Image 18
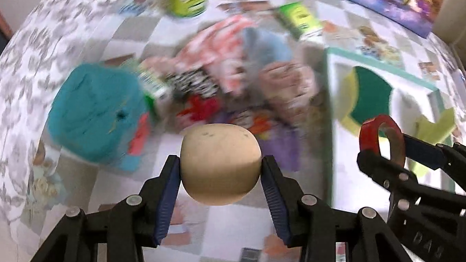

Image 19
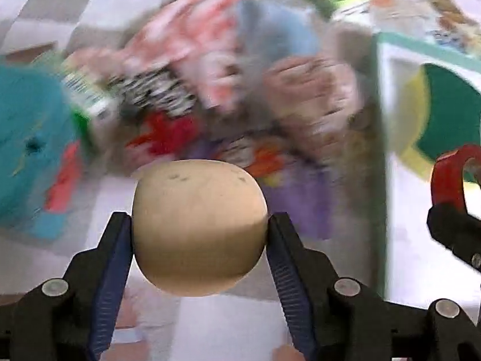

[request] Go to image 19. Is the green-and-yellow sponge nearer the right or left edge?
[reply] Right.
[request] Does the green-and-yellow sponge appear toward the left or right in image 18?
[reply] Right.
